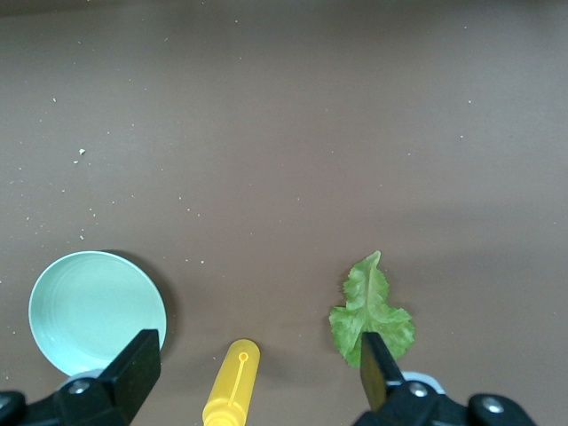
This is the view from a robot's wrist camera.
In cm, what are the coordinates of the green lettuce leaf in a camera-aligned frame (x right, y up, z backward) whose origin is the gripper's fingertip point?
12.2, -7.7, -31.5
How far is the yellow squeeze bottle from the fingertips along the camera's axes (x right, y up, z backward)? Express x, y, z in cm as the signed offset from the fingertips to it.
-5.4, -14.7, -19.9
